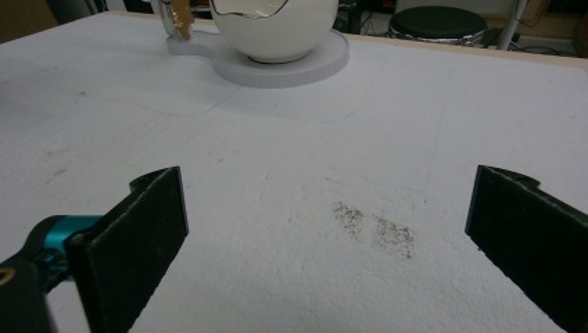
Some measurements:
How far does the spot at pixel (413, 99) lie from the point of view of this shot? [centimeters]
The camera is 28.6 centimeters from the spot at pixel (413, 99).
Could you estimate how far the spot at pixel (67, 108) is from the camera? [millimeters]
It's 312 millimeters away.
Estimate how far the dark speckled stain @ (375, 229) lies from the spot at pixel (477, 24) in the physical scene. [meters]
Roughly 1.099 meters.
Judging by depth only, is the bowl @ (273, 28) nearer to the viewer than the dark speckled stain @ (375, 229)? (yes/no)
No.
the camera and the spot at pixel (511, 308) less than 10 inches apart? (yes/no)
Yes.
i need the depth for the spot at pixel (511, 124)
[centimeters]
Roughly 24.7 centimeters from the viewpoint.
